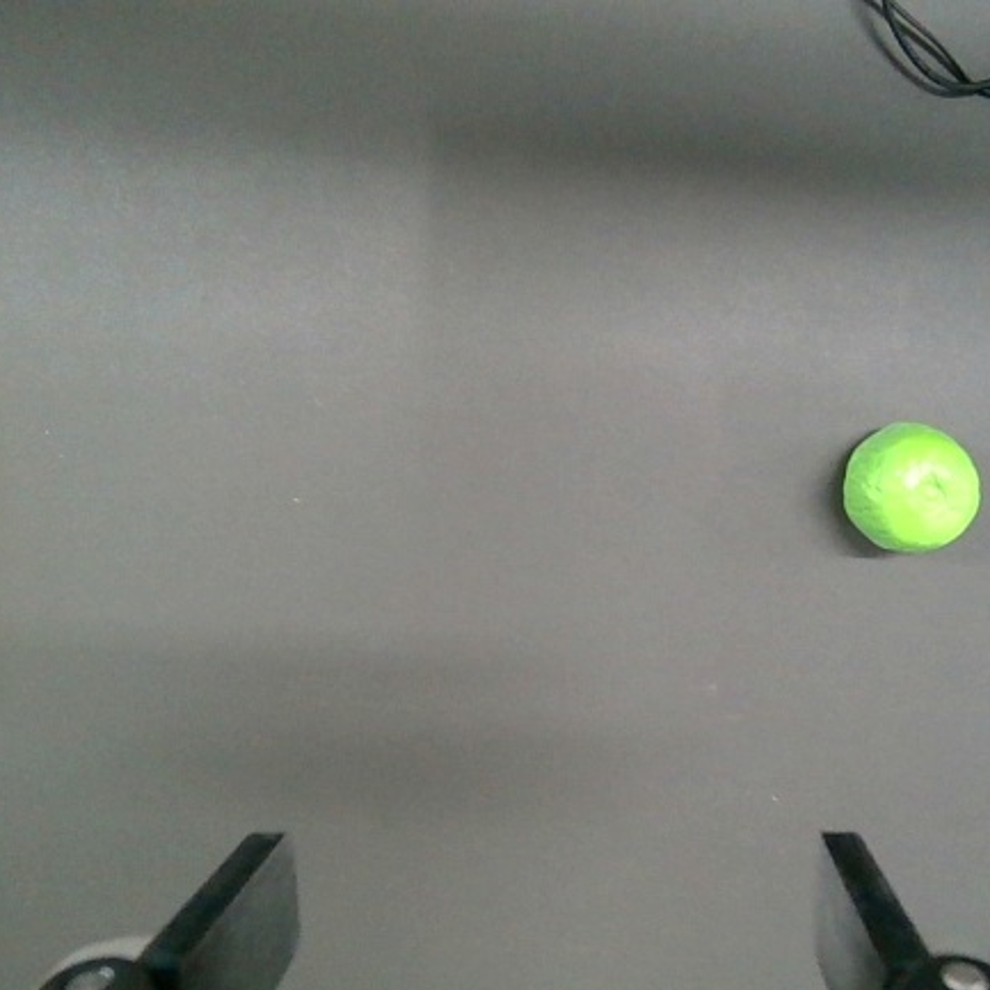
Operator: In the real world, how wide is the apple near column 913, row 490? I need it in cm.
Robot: Approx. 7.6cm
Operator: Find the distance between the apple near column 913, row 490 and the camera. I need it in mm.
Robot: Approx. 490mm
